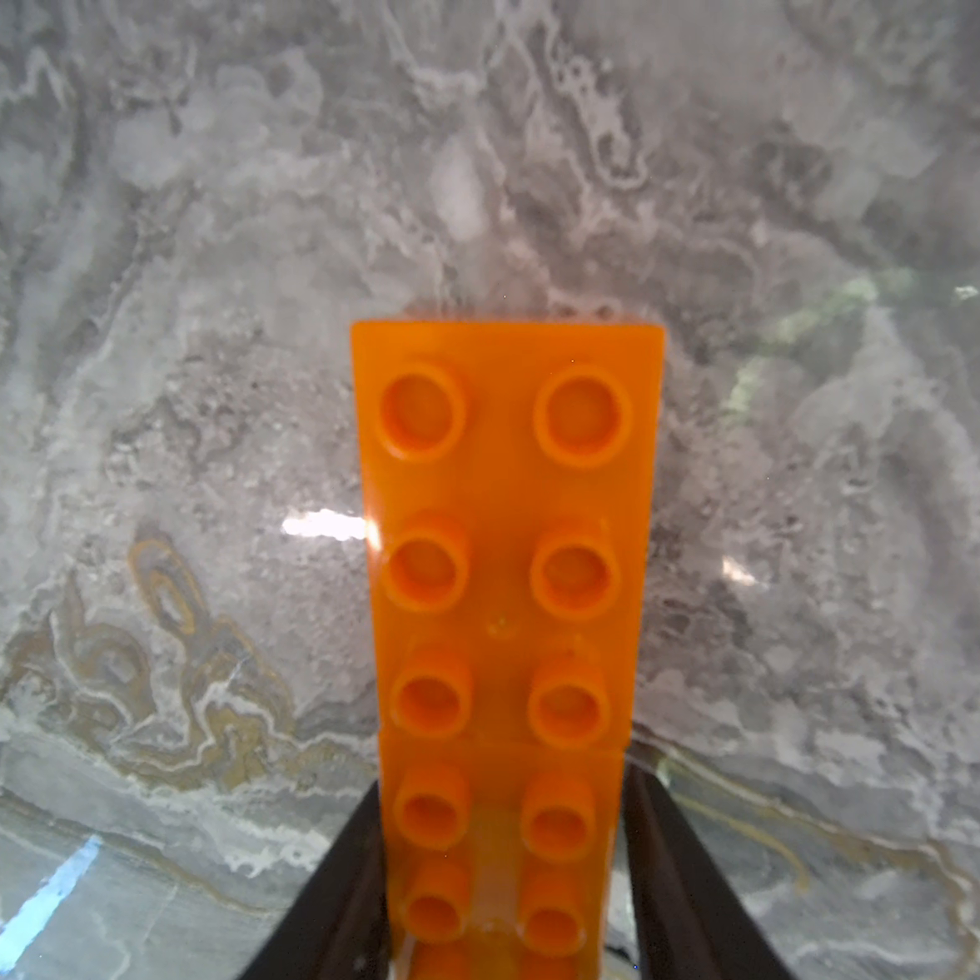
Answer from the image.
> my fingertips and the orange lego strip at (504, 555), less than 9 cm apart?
Yes
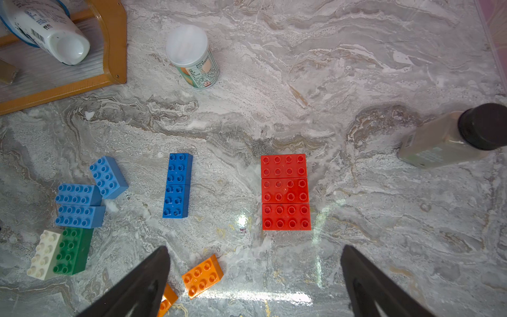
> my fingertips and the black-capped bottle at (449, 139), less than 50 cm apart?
Yes
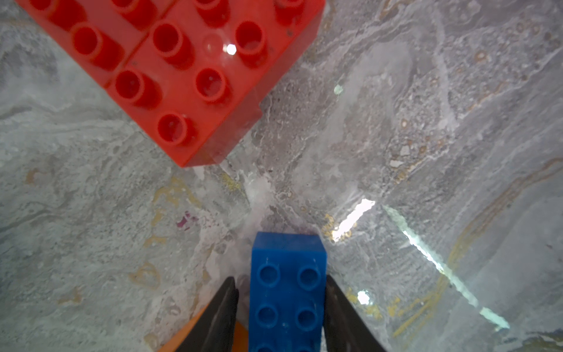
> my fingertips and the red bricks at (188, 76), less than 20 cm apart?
Yes
